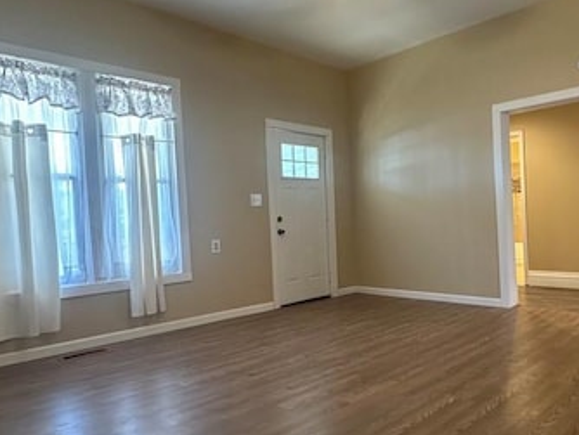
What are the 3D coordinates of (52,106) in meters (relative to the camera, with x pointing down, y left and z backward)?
(-0.86, 1.78, -4.10)

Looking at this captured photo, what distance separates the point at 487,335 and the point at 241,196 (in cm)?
289

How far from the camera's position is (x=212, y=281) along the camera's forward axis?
4.91 meters

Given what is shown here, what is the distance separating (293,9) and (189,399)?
344cm

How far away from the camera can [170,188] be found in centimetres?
471

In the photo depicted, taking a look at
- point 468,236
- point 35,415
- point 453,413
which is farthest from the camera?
point 468,236

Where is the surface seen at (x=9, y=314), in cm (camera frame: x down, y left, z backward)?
(71, 196, -380)

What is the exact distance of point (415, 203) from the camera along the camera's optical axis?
5.33 meters

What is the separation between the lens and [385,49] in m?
5.42

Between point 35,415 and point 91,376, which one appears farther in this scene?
point 91,376

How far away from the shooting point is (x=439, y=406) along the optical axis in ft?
7.35

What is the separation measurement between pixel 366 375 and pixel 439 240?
2.64m

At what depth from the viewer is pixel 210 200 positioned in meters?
4.94

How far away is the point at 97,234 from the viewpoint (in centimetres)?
426

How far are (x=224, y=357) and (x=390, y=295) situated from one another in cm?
273

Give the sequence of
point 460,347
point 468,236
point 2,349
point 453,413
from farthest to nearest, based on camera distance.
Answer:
point 468,236 → point 2,349 → point 460,347 → point 453,413

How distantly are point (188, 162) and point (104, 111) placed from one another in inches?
32.2

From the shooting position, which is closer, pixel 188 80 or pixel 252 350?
pixel 252 350

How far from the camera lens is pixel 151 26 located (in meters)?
4.64

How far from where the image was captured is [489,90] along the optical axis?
450 centimetres

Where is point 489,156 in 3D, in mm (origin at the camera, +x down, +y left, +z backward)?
(-622, -2065, -4523)

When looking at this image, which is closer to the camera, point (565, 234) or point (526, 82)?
point (526, 82)

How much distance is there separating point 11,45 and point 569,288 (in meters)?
6.09
